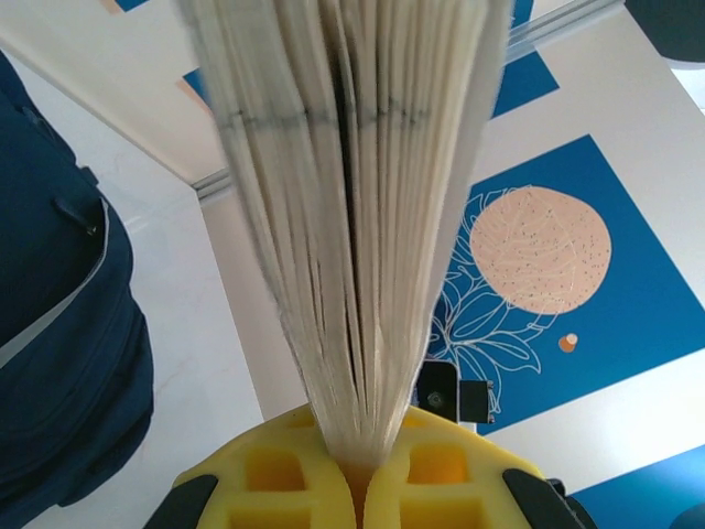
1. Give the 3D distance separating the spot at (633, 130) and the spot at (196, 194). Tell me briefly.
roughly 33.6 inches
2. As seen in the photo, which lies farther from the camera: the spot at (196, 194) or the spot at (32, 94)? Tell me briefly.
Probably the spot at (196, 194).
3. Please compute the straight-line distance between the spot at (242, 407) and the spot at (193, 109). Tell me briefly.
Best guess: 19.6 inches.
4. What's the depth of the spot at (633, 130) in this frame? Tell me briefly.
I'd estimate 31.7 inches.
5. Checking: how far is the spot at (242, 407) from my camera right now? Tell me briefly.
Approximately 26.8 inches.
